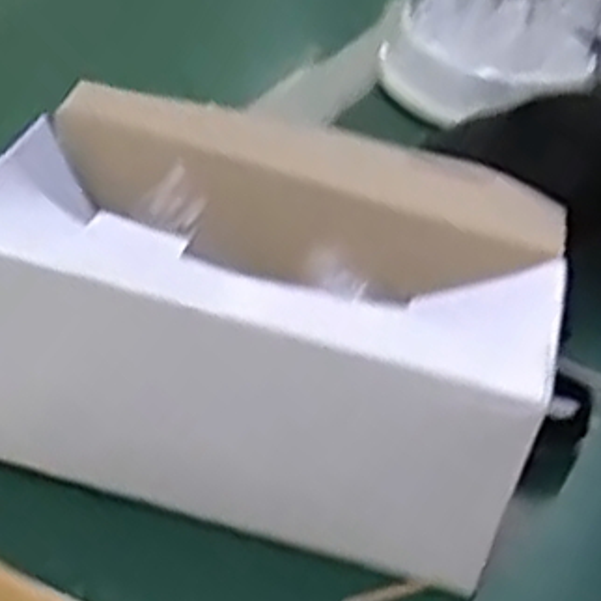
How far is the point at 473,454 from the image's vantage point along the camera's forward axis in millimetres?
447

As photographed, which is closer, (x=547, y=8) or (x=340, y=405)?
(x=340, y=405)

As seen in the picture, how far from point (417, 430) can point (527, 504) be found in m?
0.12

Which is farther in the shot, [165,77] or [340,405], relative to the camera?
[165,77]

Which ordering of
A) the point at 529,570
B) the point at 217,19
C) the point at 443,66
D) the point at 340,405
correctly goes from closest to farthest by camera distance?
1. the point at 340,405
2. the point at 529,570
3. the point at 443,66
4. the point at 217,19

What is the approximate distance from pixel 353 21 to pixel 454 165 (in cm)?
154.4

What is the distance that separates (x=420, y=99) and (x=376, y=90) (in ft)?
0.13

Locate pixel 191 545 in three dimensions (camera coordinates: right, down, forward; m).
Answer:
(-0.043, 0.097, 0.477)

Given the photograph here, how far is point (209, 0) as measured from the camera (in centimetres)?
201.6

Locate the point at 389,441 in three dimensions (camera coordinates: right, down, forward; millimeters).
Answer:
(33, 53, 454)

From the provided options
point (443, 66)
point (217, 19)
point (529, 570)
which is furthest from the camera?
point (217, 19)

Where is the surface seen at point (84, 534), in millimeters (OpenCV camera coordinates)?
(-84, 91, 470)

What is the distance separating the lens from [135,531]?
0.48 metres

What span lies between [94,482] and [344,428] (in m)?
0.11

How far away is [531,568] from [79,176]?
10.14 inches

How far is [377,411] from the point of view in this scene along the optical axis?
447 mm

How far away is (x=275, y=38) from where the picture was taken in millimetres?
2105

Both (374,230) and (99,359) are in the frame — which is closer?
(99,359)

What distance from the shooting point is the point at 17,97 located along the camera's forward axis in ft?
6.63

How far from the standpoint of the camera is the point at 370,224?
1.729 feet

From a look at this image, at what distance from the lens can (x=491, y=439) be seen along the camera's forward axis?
44.1 centimetres

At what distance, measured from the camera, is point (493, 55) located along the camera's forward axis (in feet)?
2.67

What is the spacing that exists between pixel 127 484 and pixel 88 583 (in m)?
0.05
